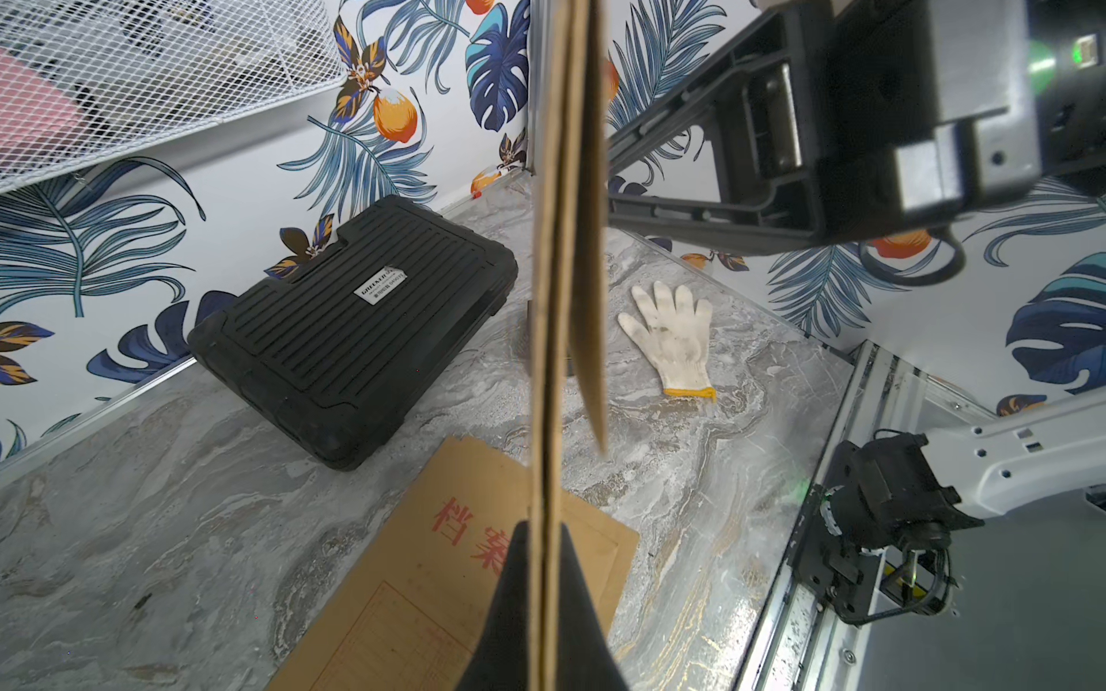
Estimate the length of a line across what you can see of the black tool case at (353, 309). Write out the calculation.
Actual size ≈ 36.0 cm
Endpoints: (264, 416), (435, 213)
Size in the image = √((435 − 264)² + (416 − 213)²) = 265 px
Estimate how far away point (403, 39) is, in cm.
56.3
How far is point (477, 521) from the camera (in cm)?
43.8
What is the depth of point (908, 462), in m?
0.362
